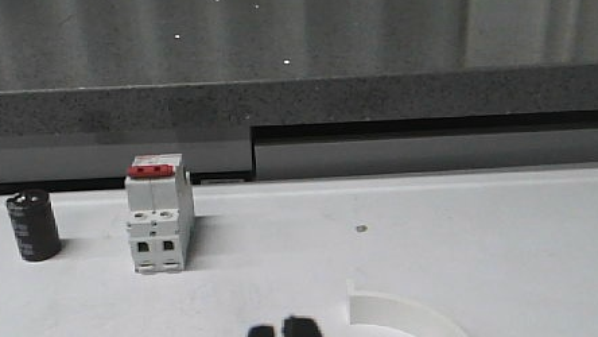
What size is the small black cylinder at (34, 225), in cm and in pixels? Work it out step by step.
Actual size ~ 5.3 cm
Edges: (24, 190), (44, 259)
Size in the image = sqrt((44 - 24)**2 + (259 - 190)**2) = 72 px
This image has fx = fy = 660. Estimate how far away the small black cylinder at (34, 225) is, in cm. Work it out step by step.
Depth = focal length * actual size / size in the image = 660 * 5.3 / 72 = 48.6 cm
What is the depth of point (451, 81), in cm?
52.6
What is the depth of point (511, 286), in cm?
43.3
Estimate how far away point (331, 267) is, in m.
0.464
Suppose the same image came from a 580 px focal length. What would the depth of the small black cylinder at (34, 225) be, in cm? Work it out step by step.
Depth = focal length * actual size / size in the image = 580 * 5.3 / 72 = 42.7 cm
